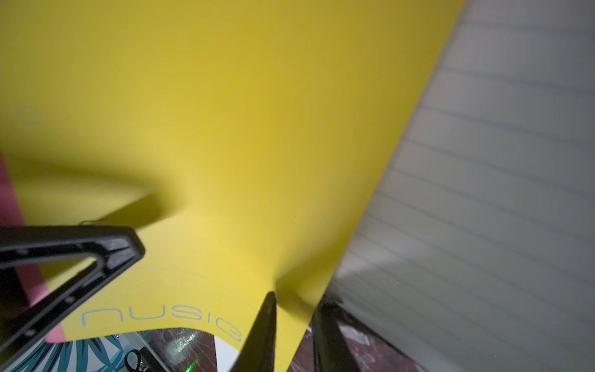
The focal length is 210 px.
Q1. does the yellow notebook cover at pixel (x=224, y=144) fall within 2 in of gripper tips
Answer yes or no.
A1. No

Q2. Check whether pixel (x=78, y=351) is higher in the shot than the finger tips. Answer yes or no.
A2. No

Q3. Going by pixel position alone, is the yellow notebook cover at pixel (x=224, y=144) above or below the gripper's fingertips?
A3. Above

